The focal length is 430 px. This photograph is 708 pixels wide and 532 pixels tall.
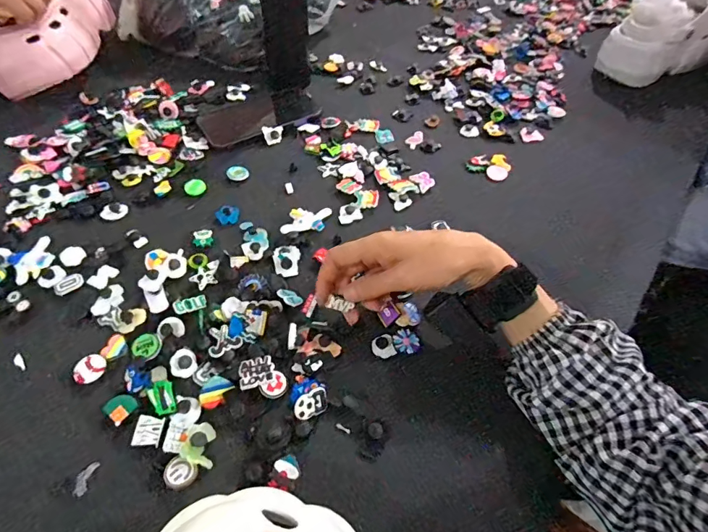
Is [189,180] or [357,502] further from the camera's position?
[189,180]

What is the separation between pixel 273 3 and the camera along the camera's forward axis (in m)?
0.578

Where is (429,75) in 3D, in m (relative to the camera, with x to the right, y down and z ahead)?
(0.121, -0.305, 0.695)

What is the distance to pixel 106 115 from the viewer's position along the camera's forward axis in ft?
1.887

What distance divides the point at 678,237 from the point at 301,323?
83.5 cm

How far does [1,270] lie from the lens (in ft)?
1.409

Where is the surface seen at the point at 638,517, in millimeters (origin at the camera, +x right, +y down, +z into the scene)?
(208, 184, 318)

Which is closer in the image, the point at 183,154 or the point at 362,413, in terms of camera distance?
the point at 362,413

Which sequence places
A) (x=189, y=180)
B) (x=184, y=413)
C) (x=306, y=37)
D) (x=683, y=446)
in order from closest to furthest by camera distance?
(x=683, y=446)
(x=184, y=413)
(x=189, y=180)
(x=306, y=37)

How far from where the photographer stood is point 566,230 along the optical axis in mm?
1025

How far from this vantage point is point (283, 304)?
0.419 meters

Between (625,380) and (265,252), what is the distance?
34.3 centimetres

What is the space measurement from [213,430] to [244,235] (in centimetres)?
20.7

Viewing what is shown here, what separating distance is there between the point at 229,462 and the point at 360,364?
5.20 inches

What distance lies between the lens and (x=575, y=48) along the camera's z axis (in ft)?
2.519

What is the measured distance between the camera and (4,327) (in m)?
0.398

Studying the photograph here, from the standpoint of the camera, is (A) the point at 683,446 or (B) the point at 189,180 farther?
(B) the point at 189,180

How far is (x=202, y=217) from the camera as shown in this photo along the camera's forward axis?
19.31 inches

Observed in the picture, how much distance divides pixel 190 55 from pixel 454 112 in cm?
41.8

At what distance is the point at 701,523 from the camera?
258 millimetres

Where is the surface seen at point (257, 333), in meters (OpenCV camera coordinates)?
(-0.088, 0.062, 0.398)

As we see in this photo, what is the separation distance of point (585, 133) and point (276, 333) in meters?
0.800

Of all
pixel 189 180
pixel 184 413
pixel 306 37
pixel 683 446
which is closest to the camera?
pixel 683 446
